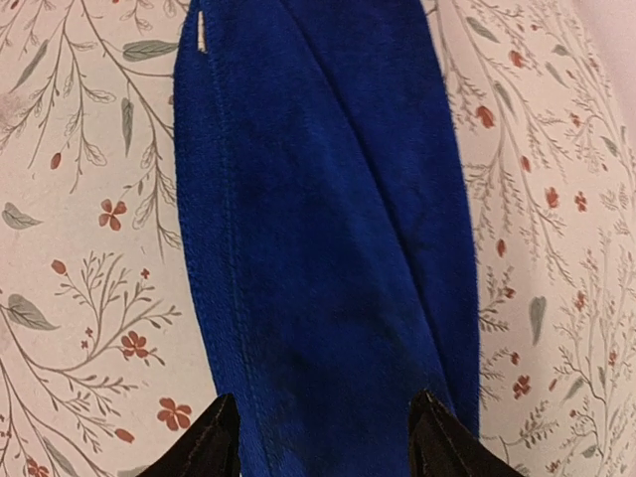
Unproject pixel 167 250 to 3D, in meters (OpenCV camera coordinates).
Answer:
(-0.065, 0.006, 0.134)

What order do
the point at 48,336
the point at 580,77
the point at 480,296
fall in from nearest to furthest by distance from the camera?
the point at 48,336 < the point at 480,296 < the point at 580,77

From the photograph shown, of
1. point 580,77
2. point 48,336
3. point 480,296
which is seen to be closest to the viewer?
point 48,336

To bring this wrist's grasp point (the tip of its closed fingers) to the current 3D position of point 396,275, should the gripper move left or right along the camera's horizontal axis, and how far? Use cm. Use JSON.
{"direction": "right", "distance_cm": 3.3}

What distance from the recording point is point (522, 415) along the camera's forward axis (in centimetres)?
17.5

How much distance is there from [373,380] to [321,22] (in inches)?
7.24

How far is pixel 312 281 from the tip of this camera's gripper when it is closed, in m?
0.061

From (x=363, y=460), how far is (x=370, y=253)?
0.104m

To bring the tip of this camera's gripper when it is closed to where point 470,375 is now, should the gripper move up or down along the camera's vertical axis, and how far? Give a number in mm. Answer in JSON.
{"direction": "down", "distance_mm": 22}

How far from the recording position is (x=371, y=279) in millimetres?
147

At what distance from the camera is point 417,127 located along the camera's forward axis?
16.3 centimetres

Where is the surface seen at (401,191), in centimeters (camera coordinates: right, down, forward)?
(3.9, -2.1, 15.7)

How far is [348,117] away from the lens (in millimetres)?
154

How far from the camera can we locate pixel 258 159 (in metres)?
0.143

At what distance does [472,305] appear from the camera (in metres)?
0.160

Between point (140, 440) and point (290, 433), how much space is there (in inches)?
2.81

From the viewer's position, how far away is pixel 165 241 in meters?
0.134

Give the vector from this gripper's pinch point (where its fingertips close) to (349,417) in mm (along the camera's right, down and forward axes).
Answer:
(12, 33, 50)

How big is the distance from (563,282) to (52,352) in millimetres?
302

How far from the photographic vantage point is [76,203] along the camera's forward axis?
0.409 ft

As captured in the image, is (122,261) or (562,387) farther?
(562,387)

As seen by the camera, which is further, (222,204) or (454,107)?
(454,107)

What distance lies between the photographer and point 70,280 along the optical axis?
0.122m

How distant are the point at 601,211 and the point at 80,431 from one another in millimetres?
376

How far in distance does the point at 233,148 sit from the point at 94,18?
11.8cm

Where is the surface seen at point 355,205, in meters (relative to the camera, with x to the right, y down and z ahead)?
(0.016, -0.014, 0.148)

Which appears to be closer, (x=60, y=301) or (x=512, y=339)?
(x=60, y=301)
